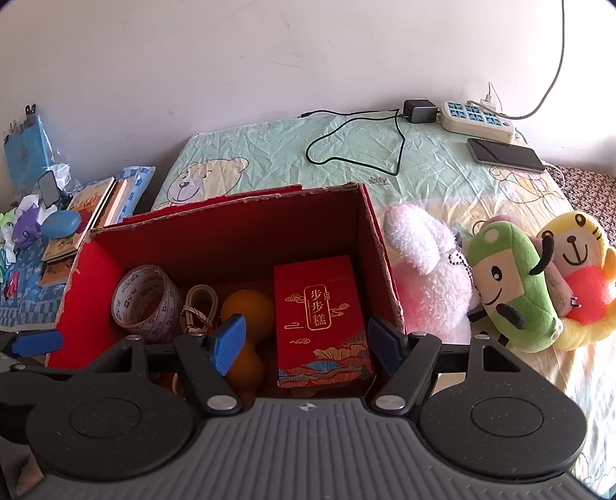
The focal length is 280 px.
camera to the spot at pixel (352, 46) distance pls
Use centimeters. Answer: 46.9
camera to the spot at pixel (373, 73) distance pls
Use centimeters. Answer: 51.5
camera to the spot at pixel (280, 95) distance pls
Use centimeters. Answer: 55.5
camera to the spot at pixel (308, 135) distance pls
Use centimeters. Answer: 54.2
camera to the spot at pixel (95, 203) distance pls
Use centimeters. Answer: 47.4
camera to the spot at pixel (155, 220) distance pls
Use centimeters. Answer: 24.7
